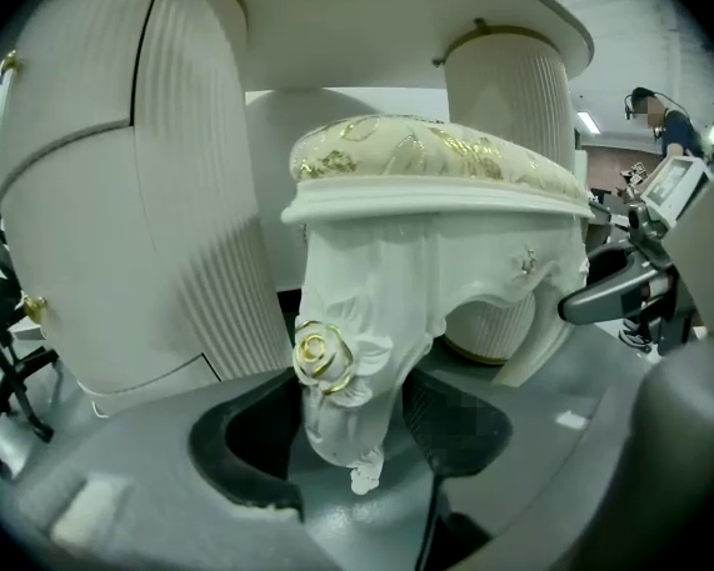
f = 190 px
Check if point x=289, y=245 is closer to camera than point x=188, y=346. Answer in JSON.

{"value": false}

Point x=188, y=381 vs point x=304, y=115: is the first one nearer the camera? Answer in JSON.

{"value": true}

Estimate the camera's range to point x=296, y=119. (Unit: m) Answer in JSON.

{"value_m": 0.426}

